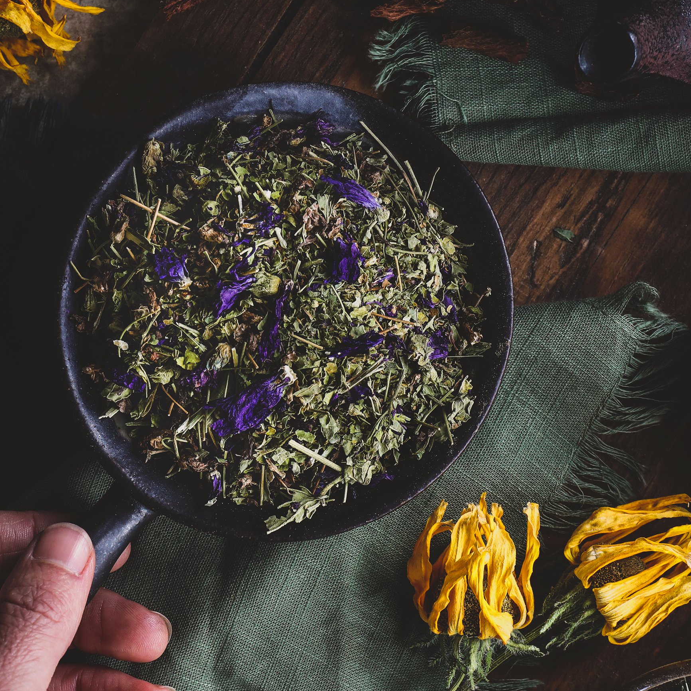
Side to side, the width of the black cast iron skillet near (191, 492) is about 16 cm.
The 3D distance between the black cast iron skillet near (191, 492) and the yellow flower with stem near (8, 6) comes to 19 cm.
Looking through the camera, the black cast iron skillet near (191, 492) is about 40 cm away.
